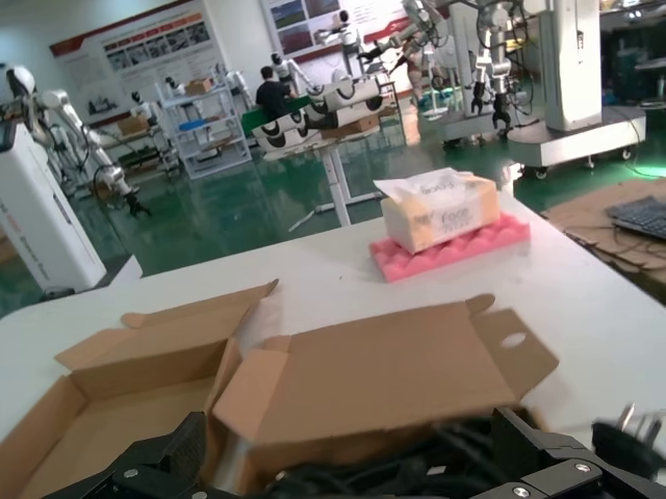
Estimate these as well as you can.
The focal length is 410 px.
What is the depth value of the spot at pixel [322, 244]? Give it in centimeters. 81.6 centimeters.
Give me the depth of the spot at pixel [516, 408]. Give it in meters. 0.320 meters.
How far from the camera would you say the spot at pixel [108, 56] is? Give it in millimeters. 5534 millimeters.
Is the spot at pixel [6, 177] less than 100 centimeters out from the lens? No.
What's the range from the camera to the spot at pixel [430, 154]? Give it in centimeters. 349.6 centimeters.
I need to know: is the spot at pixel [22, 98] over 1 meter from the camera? Yes.
